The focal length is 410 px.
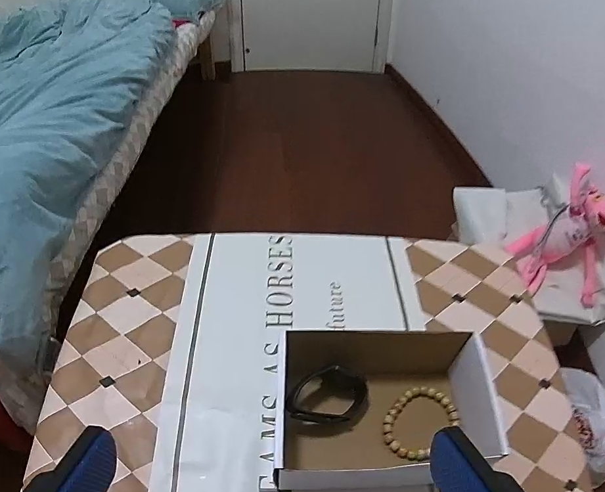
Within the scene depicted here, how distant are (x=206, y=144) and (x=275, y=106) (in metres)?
0.478

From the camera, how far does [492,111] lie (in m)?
1.277

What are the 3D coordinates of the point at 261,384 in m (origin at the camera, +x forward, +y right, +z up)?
(0.360, -0.038, -0.129)

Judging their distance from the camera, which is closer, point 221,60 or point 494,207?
point 494,207

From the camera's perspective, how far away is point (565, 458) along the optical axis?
30.4 centimetres

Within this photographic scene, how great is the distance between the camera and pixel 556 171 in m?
0.964

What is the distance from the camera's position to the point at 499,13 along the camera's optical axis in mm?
1096

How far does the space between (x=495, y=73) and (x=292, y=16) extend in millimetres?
1315

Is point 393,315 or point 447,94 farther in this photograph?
point 447,94

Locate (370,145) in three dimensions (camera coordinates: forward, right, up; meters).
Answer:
(1.638, 0.283, 0.424)

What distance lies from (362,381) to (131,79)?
2.482ft

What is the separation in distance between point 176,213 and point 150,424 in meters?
1.005

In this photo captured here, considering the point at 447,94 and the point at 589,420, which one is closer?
the point at 589,420

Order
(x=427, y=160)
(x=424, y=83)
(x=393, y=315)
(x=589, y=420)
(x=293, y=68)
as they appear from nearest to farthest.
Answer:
(x=393, y=315), (x=589, y=420), (x=427, y=160), (x=424, y=83), (x=293, y=68)

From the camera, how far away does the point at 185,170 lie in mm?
1441

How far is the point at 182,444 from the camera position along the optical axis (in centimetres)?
31.0

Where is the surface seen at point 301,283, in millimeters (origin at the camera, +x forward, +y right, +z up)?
(458, -1, -43)

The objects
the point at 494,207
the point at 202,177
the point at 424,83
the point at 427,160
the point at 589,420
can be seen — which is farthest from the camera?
the point at 424,83

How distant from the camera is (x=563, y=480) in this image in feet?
0.941

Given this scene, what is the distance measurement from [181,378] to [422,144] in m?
1.590

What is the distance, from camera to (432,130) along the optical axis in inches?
71.37

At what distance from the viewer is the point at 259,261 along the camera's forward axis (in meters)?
0.481

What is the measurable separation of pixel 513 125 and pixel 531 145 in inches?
4.92
